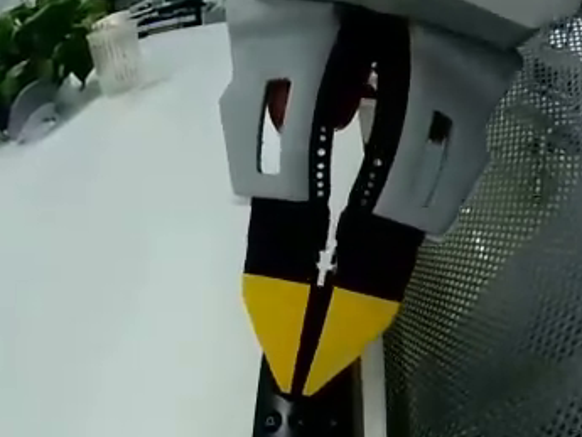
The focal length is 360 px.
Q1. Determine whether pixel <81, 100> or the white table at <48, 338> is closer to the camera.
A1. The white table at <48, 338>, by the look of it.

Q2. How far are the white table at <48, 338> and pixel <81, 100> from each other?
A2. Looks like 56.8cm.

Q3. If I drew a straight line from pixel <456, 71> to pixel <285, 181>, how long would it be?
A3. ~5.6cm

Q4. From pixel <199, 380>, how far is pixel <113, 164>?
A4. It's about 25.3cm.

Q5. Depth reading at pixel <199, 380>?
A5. Roughly 14.0cm.

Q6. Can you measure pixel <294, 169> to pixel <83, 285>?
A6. Best guess: 16.6cm.

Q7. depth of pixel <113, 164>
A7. I'd estimate 31.5cm.

